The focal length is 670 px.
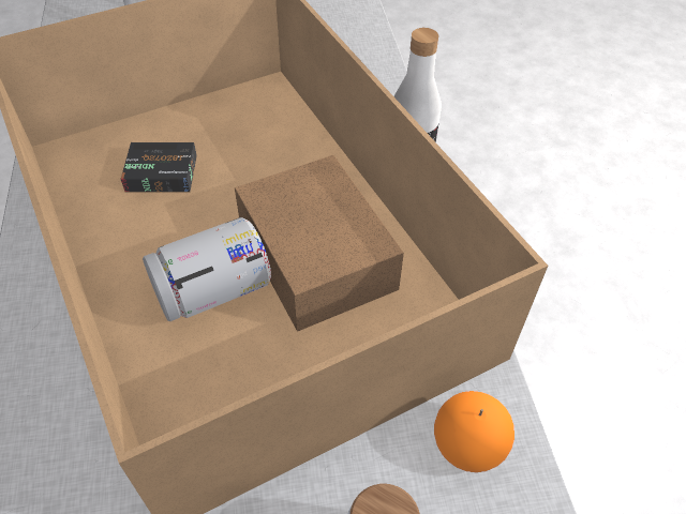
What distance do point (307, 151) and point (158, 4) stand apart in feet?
0.905

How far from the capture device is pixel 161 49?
94.0cm

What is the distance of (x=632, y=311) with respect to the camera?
164.9 centimetres

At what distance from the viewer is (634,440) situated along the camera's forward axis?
143.8 centimetres

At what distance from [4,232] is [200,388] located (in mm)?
354

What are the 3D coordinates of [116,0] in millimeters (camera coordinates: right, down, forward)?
(-405, -459, 1196)

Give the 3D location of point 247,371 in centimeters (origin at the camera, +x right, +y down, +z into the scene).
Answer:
(-10.4, 12.4, 73.0)

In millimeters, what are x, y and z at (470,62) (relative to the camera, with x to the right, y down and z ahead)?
(433, -663, 2284)

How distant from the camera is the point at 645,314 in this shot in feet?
5.393

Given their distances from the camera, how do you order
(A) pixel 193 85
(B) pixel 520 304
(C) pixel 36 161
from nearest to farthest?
1. (B) pixel 520 304
2. (C) pixel 36 161
3. (A) pixel 193 85

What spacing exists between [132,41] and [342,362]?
59.5 centimetres

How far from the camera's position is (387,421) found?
698 mm

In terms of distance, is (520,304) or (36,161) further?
(36,161)

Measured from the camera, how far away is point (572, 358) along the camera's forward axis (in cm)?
156.4

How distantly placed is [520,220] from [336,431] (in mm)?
1311

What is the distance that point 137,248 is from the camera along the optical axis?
32.87 inches

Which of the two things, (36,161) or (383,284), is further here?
(36,161)

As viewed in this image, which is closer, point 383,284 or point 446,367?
point 446,367

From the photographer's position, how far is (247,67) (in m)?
1.031

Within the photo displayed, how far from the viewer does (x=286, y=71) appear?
3.418ft

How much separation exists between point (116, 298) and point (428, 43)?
1.508 ft

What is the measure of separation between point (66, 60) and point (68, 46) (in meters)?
0.020

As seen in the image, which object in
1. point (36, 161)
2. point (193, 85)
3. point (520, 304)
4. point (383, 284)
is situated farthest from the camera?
point (193, 85)
